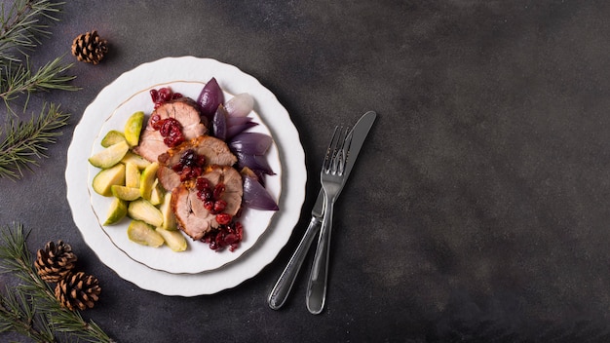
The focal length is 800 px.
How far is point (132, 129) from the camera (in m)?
0.883
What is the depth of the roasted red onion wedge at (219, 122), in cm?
88.3
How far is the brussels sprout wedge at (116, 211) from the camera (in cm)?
87.6
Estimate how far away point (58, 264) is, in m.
0.917
